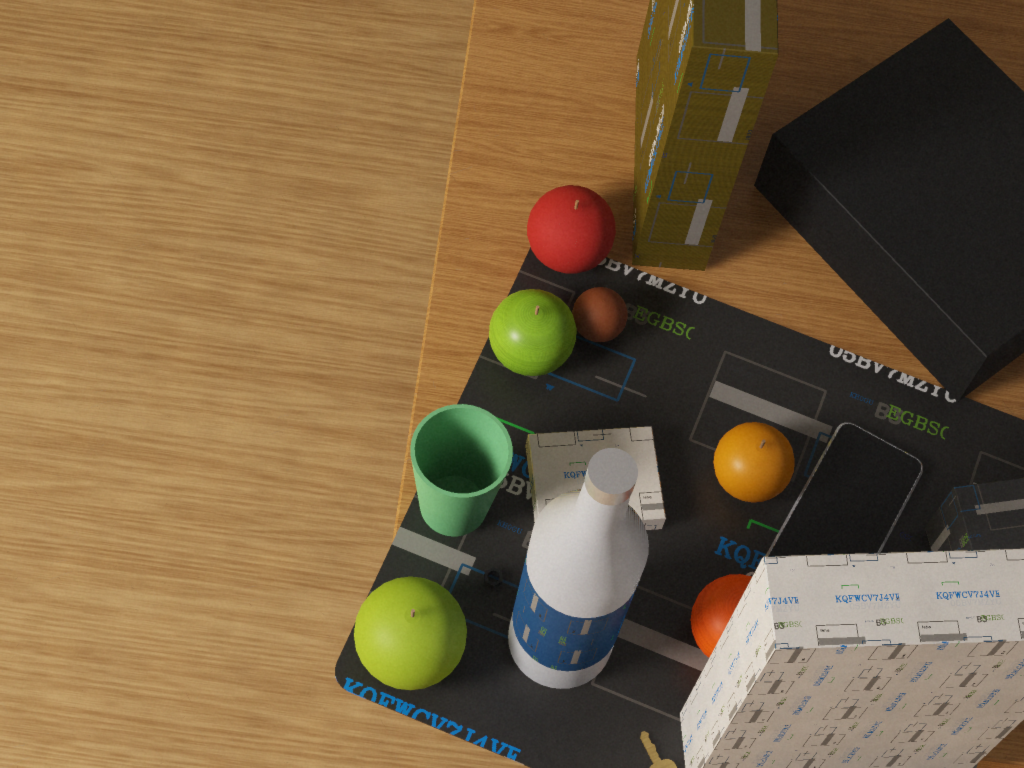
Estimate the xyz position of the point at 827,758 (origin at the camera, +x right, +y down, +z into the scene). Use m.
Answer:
(0.213, 0.253, 1.358)

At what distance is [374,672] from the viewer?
4.566ft

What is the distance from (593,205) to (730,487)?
0.801 feet

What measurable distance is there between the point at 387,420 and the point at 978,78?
3.261 feet

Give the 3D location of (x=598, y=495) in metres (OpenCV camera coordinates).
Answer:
(0.051, 0.066, 1.188)

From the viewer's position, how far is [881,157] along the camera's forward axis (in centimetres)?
157.2

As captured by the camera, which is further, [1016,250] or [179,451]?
[179,451]

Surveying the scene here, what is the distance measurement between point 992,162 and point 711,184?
248 millimetres

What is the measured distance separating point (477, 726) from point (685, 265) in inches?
16.29

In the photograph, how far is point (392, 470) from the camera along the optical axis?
237.8 centimetres

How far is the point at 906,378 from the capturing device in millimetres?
1575

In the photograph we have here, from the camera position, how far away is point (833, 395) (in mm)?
1563

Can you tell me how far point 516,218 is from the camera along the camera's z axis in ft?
5.292

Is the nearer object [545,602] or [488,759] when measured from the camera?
[545,602]

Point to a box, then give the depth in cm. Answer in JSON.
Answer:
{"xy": [695, 120], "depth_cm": 141.6}

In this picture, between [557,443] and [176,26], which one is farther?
[176,26]

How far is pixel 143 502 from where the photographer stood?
7.658ft

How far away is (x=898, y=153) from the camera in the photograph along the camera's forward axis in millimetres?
1575

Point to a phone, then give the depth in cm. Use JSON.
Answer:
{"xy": [849, 497], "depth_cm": 151.7}
